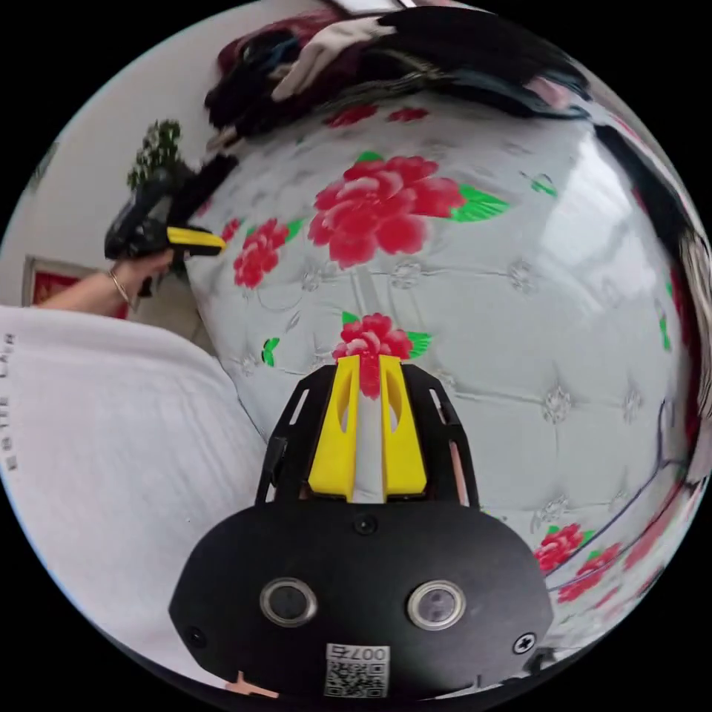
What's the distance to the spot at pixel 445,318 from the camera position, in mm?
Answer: Close to 165 millimeters.
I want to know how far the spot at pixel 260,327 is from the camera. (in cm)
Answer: Maybe 18.6 centimeters.
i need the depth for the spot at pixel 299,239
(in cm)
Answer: Somewhere near 17.4 centimeters.
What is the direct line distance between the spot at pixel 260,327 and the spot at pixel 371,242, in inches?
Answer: Close to 5.0 inches.
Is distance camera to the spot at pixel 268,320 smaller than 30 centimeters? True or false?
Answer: True.
